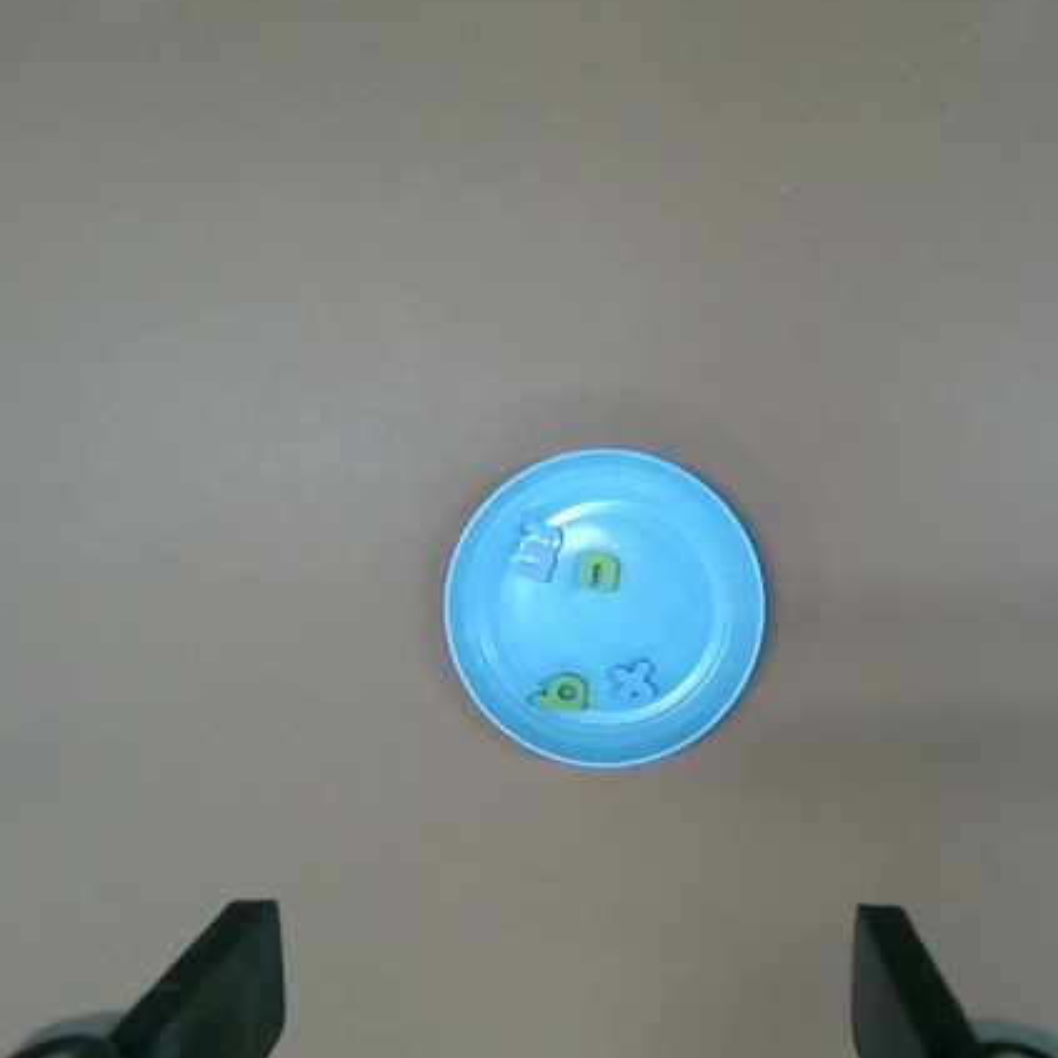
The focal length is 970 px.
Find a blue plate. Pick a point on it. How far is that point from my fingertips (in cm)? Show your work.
Where the fingertips would meet: pixel (567, 960), depth: about 16.4 cm
Blue plate: pixel (606, 589), depth: about 62.3 cm
Ahead = object depth - fingertip depth = 62.3 - 16.4 = 45.9 cm
Right of the fingertips: about -0.4 cm
Down from the fingertips: about -6.5 cm
Total distance = sqrt(ahead^2 + right^2 + down^2) = sqrt(45.9^2 + (-0.4)^2 + (-6.5)^2) = 46.4 cm
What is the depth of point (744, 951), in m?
0.65
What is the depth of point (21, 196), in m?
0.61
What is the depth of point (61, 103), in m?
0.61
